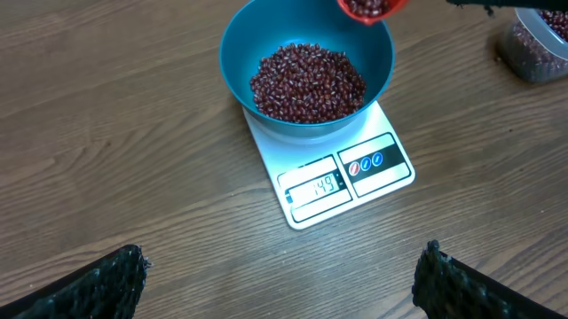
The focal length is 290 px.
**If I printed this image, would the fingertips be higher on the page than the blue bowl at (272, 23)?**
no

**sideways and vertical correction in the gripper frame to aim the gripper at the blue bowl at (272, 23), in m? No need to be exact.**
left 0.01 / up 0.07

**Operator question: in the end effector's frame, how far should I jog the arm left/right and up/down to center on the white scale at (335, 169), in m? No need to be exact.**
right 0.06 / down 0.08

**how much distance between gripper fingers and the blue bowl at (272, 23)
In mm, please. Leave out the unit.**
300

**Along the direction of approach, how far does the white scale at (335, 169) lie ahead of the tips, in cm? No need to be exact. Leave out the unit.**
21

